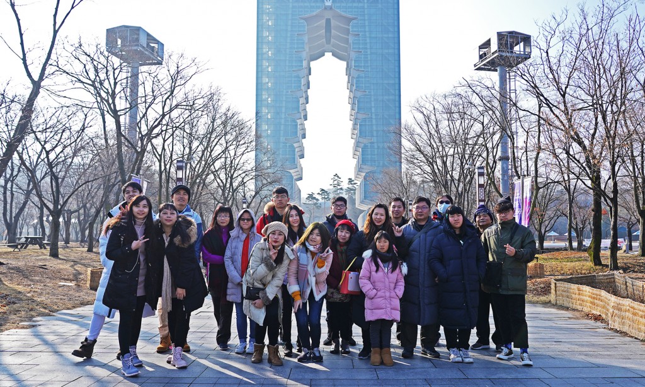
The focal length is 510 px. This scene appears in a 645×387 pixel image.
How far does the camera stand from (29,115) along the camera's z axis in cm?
1335

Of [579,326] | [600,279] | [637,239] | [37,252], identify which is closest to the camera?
[579,326]

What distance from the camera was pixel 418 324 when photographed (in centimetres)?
526

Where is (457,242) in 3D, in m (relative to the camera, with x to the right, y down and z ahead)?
(1.40, 0.51, 5.25)

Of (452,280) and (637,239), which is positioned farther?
(637,239)

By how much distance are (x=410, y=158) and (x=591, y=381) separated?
81.5ft

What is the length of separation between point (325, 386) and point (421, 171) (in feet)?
84.5

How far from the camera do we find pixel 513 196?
17734mm

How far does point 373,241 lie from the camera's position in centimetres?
535

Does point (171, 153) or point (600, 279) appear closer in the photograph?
point (600, 279)

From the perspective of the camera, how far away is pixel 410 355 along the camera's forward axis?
529 centimetres

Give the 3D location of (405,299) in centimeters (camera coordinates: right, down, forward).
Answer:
(87, 112, 535)

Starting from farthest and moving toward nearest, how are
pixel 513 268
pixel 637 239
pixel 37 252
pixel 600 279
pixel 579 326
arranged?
pixel 637 239, pixel 37 252, pixel 600 279, pixel 579 326, pixel 513 268

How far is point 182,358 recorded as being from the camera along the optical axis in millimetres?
5199

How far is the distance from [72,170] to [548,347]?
3762 centimetres

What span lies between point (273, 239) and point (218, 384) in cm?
145

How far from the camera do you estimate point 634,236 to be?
218 feet

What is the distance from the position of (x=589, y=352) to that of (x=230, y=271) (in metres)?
4.06

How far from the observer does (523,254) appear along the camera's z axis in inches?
202

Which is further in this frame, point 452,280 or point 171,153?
point 171,153

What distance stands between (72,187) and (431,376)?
40116 mm

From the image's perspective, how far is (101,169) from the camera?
3200 centimetres

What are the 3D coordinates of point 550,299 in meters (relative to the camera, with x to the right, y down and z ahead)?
(4.94, 2.30, 10.98)
